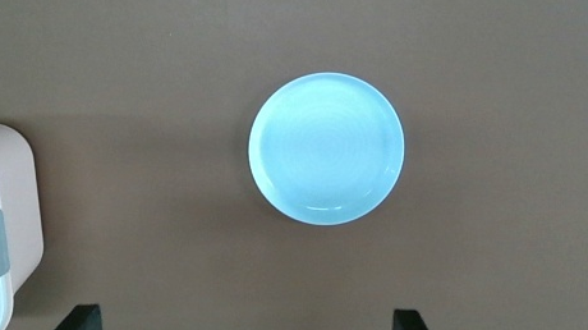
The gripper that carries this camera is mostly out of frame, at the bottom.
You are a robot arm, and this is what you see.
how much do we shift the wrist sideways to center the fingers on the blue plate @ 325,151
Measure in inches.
Looks like 2.5 inches right.
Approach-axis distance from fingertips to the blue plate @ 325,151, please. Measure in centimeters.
The blue plate @ 325,151 is 43.7 centimeters ahead.
